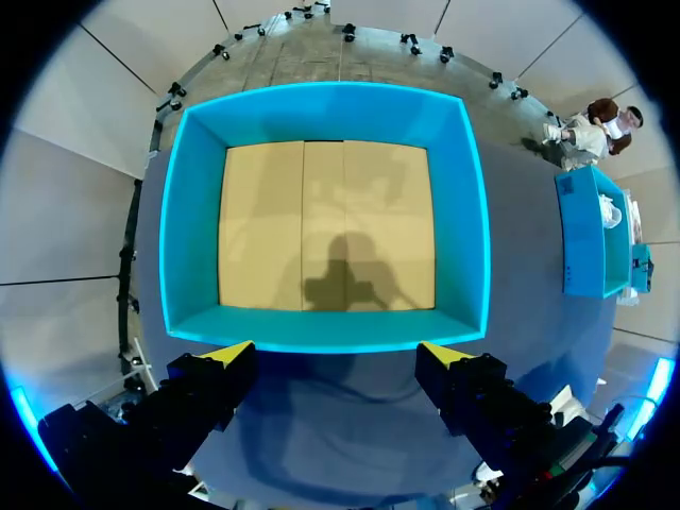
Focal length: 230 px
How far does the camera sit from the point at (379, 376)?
About 34.3 centimeters
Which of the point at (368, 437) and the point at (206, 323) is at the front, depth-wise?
The point at (206, 323)
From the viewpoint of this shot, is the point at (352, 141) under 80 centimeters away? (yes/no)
Yes
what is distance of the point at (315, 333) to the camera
About 24.1 centimeters
